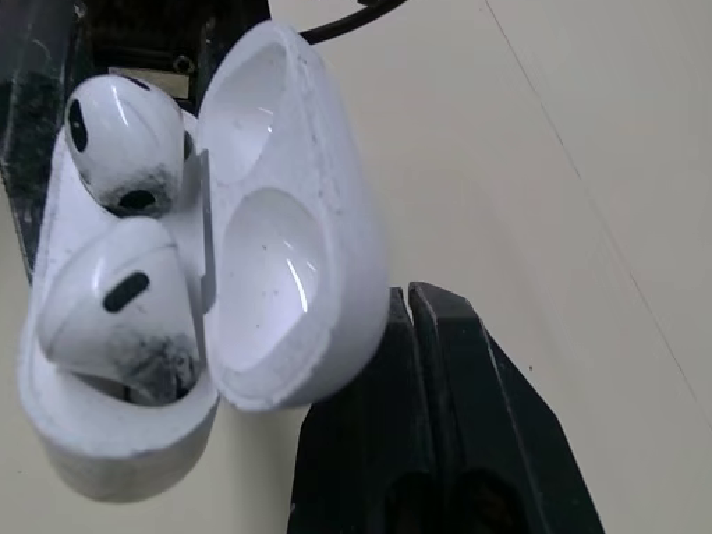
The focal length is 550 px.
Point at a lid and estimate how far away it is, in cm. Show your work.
Pixel: (287, 220)
Endpoints: (282, 26), (302, 405)
Span in the image = sqrt((302 - 282)^2 + (405 - 26)^2) = 380 px
Real span: about 4.4 cm
Depth = focal length * real span / span in the image = 550 * 4.4 / 380 = 6.4 cm
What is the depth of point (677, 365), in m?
0.29
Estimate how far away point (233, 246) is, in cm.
6.5
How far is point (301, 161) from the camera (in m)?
0.06
